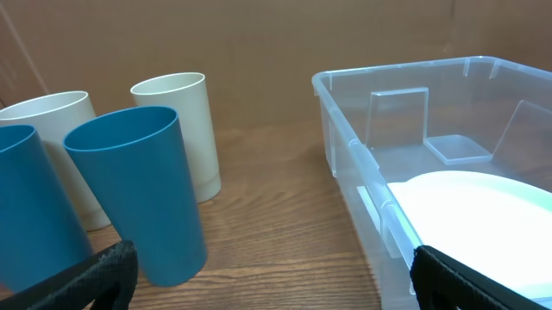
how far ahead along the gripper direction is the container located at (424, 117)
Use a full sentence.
The forward distance from the fingertips along the tool axis to the container located at (424, 117) is 36.6 centimeters.
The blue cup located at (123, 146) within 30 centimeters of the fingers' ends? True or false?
true
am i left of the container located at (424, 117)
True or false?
true
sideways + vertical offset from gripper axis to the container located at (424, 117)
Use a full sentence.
In the gripper frame, pointing the fingers straight at the container located at (424, 117) calls for a shift of 24.0 centimeters to the right and 7.2 centimeters down.
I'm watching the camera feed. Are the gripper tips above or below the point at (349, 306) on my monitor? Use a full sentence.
The gripper tips appear above the point at (349, 306) in the photo.
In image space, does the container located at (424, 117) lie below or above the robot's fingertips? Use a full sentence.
The container located at (424, 117) appears above the robot's fingertips in the picture.
